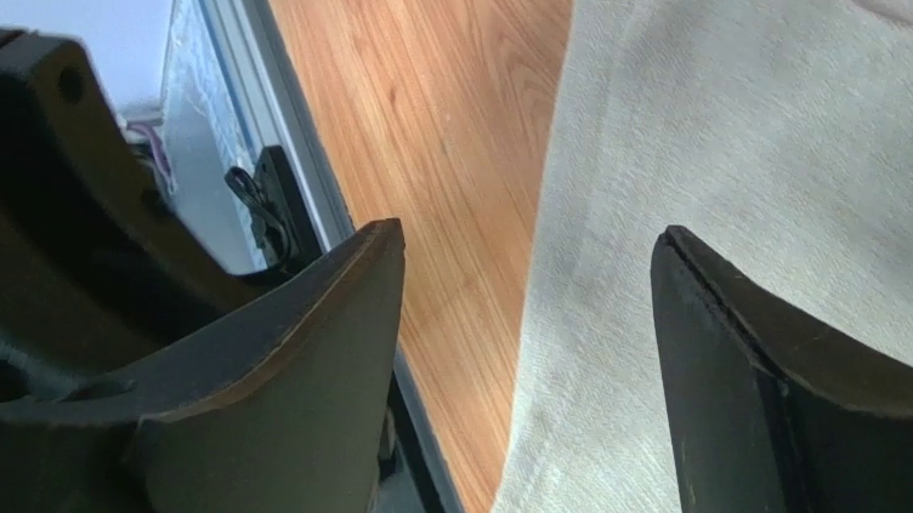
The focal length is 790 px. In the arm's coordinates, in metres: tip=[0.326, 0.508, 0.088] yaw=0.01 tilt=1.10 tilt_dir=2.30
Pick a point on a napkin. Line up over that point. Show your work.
Napkin: pixel (891, 237)
Going straight down, the gripper lands at: (747, 187)
Error right in the image ≈ 0.037 m
Error up in the image ≈ -0.004 m
Image right, in the arm's axes = (cos(yaw), sin(yaw)) = (cos(0.01), sin(0.01)) = (1.000, 0.010)
Image up, in the arm's axes = (-sin(yaw), cos(yaw)) = (-0.010, 1.000)
Move = error right · image right + error up · image up = 0.037 · (1.000, 0.010) + (-0.004) · (-0.010, 1.000) = (0.037, -0.004) m
Target = tip + move = (0.326, 0.508) + (0.037, -0.004) = (0.363, 0.504) m
Distance to move = √(0.037² + (-0.004)²) = 0.037 m
Lined up before moving (within 0.02 m)? 0.037 ≥ 0.02, so no
